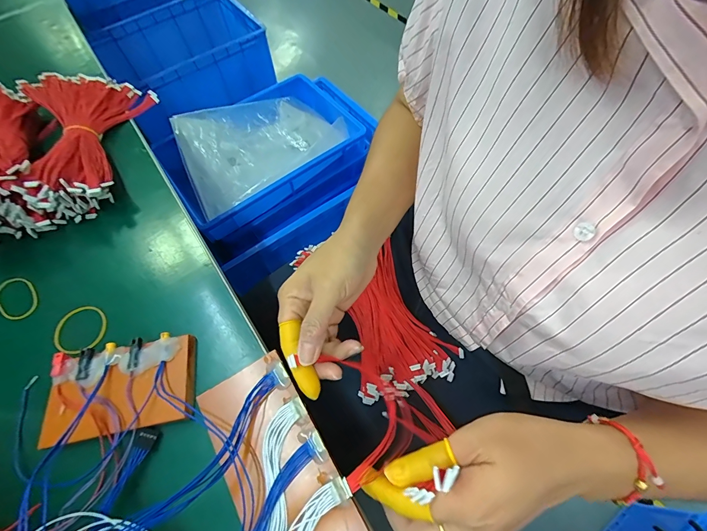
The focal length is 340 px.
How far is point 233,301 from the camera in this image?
33.1cm

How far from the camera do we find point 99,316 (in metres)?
0.338

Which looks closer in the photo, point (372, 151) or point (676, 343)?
point (676, 343)

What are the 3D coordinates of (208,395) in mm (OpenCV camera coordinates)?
(-121, 108, 280)

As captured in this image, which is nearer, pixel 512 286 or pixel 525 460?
pixel 525 460

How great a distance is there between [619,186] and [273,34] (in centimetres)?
209.8

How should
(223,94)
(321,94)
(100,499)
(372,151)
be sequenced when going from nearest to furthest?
(100,499) < (372,151) < (321,94) < (223,94)

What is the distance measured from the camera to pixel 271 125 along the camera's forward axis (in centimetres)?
82.8

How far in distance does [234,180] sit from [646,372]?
75.2 cm

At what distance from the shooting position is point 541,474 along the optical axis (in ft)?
0.709

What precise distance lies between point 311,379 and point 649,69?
29.0cm

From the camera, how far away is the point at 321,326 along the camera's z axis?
276mm

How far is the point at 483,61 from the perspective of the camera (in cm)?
23.6

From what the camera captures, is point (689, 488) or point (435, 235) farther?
point (435, 235)

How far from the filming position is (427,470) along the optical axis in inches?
9.06

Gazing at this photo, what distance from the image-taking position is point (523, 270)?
253mm

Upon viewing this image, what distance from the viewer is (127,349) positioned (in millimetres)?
302

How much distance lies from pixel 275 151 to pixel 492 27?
65.5cm

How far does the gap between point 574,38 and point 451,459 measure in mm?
271

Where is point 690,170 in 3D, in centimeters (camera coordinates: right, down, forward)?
(17.8, -5.0, 17.8)

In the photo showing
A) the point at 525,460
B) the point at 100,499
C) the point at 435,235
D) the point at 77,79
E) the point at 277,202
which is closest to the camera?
the point at 525,460

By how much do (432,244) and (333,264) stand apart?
122 mm

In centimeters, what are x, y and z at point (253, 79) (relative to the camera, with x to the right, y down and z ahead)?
(-34.4, -63.6, 115.2)
